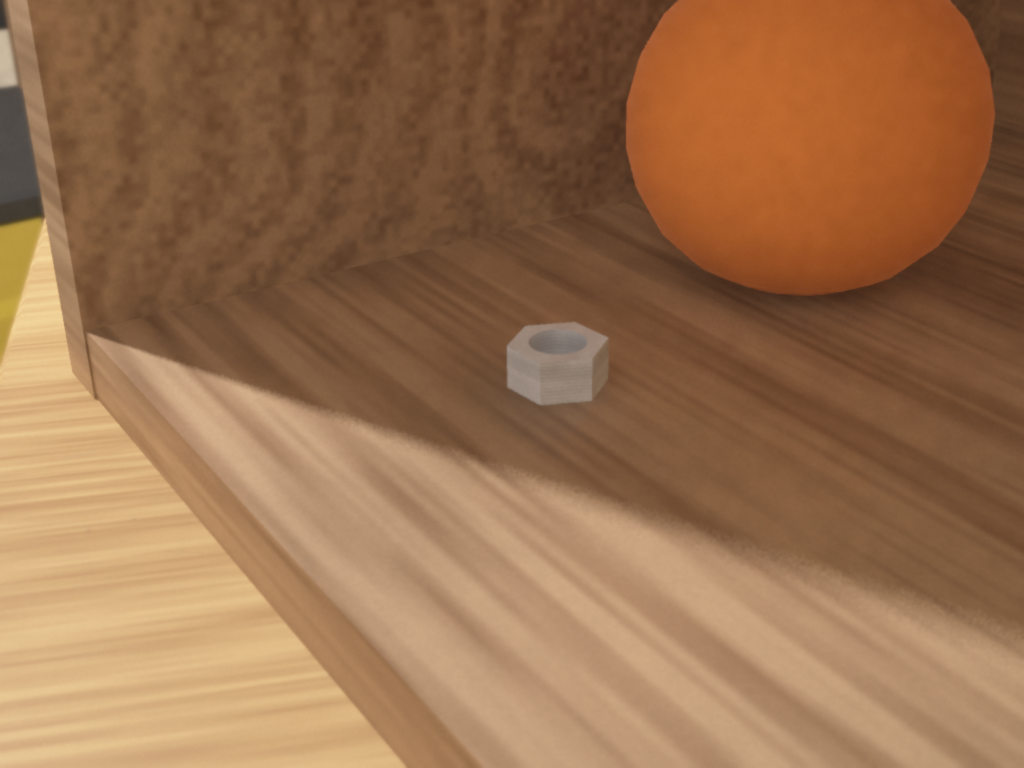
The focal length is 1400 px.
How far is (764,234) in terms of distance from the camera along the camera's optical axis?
0.853ft

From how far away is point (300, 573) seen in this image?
203mm

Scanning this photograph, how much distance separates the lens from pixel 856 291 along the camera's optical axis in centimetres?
29.0

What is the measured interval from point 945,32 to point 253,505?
0.150 meters

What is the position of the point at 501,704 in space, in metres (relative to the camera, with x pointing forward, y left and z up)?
(0.174, 0.001, -0.040)

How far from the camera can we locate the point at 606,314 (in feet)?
0.924

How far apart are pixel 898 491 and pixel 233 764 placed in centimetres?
10.8

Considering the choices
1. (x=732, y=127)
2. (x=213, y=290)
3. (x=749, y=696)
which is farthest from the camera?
(x=213, y=290)

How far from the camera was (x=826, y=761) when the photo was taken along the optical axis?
0.164 m

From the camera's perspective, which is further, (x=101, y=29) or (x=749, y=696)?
(x=101, y=29)

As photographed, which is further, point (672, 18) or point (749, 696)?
point (672, 18)

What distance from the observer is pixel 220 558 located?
232 mm

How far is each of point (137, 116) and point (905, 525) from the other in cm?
16.1

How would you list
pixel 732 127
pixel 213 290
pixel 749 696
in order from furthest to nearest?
1. pixel 213 290
2. pixel 732 127
3. pixel 749 696

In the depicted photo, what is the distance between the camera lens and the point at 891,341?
0.268 m

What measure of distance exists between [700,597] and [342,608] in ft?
0.162

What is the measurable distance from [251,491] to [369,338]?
5.9cm

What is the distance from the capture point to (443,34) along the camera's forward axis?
11.74 inches

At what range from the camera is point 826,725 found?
0.169 metres

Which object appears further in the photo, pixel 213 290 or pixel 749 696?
pixel 213 290

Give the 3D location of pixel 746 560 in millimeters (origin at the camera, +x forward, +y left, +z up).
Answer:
(202, -34, -25)

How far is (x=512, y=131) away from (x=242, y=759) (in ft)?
0.564

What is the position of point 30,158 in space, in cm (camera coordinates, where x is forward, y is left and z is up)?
(141.9, 48.8, 22.9)
